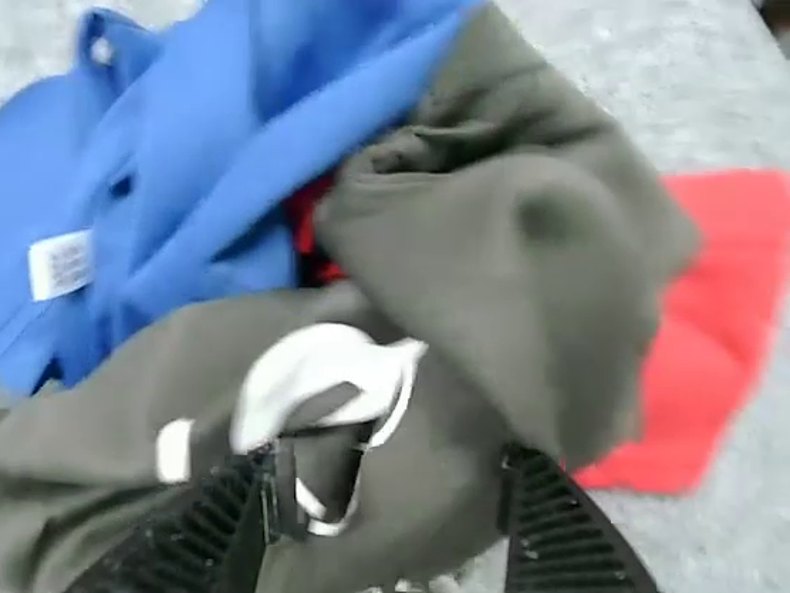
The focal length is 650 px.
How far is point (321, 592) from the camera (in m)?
0.156
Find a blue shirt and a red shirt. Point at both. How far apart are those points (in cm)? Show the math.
Blue shirt: at (168, 157), depth ≈ 15.1 cm
Red shirt: at (715, 313), depth ≈ 22.1 cm
Gap across the image ≈ 17.3 cm
Depth gap = 22.1 − 15.1 = 7.0 cm
Distance = √(gap across the image² + depth gap²) = √(17.3² + 7.0²) = 18.7 cm
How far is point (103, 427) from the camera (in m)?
0.148
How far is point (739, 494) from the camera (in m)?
0.258
